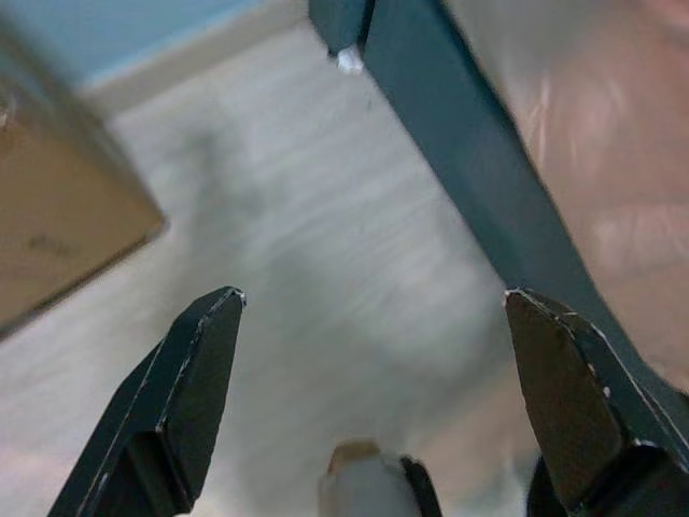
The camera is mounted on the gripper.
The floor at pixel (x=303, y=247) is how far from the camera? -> I'd say 62.8cm.
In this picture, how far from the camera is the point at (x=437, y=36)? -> The point at (x=437, y=36) sits about 49.4cm away.
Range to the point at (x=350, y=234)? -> Around 63.4cm.
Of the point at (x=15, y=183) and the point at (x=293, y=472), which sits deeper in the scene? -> The point at (x=293, y=472) is farther.
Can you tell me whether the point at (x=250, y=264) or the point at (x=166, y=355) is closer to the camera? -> The point at (x=166, y=355).
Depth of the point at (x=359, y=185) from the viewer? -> 64.2cm from the camera.
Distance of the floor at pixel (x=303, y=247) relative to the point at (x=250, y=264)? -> Somewhere around 7.8cm.
